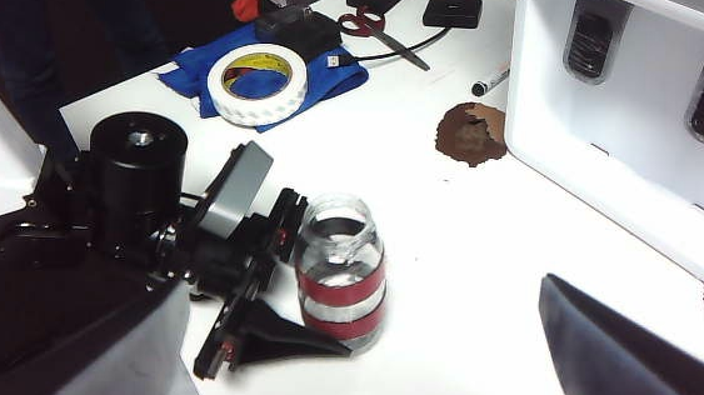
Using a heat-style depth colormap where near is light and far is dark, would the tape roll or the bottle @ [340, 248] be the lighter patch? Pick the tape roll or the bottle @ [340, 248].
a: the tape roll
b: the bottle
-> b
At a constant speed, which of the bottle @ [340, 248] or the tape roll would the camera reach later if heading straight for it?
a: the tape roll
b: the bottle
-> a
